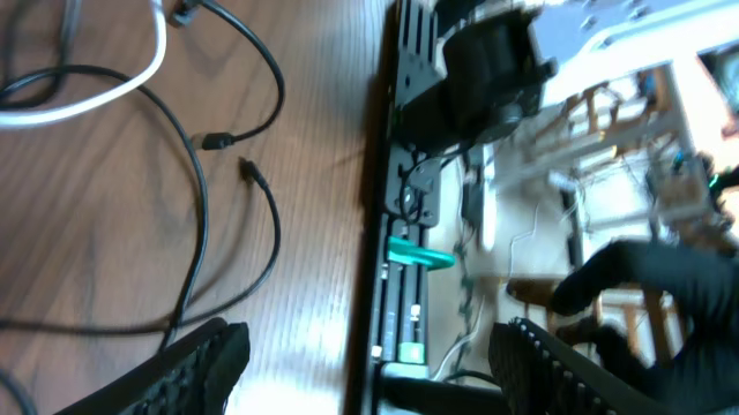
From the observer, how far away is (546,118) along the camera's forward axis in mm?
2517

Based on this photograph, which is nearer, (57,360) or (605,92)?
(57,360)

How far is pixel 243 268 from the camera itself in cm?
28.1

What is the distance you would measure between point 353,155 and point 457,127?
0.11 metres

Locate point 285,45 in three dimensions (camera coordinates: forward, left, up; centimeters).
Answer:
(36.2, 8.4, 15.7)

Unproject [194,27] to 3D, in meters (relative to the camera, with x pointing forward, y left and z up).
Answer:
(0.310, 0.148, 0.151)

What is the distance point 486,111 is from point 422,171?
10.3cm

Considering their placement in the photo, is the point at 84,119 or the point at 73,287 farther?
the point at 84,119

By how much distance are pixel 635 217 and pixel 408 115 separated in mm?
2853

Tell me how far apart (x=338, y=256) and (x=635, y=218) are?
2.91 meters

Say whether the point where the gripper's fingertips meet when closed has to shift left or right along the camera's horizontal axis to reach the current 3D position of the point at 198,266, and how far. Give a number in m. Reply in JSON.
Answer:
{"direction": "left", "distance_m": 0.121}

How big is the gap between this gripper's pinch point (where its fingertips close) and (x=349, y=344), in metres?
0.24

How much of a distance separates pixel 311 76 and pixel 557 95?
0.22 meters

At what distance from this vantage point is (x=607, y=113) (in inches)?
92.38

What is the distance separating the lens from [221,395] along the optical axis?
3.61 inches

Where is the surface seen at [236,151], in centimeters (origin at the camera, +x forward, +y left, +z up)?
(30.3, 11.0, 4.5)

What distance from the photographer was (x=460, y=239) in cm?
168.1

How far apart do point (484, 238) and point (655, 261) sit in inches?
30.51

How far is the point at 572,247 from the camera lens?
2.27 meters

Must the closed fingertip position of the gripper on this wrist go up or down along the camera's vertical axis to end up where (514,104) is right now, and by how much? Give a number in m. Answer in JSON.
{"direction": "up", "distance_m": 0.113}

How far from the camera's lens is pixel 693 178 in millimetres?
1189

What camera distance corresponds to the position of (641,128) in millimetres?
1395

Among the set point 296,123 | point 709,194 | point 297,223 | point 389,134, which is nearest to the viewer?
point 297,223

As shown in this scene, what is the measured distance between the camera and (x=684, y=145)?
1.22 meters

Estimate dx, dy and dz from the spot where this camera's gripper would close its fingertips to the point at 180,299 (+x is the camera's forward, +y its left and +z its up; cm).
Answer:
(15.5, 12.7, -2.8)

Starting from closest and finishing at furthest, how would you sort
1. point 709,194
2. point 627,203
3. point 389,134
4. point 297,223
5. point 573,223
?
point 297,223
point 389,134
point 709,194
point 573,223
point 627,203

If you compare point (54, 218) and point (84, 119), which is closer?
point (54, 218)
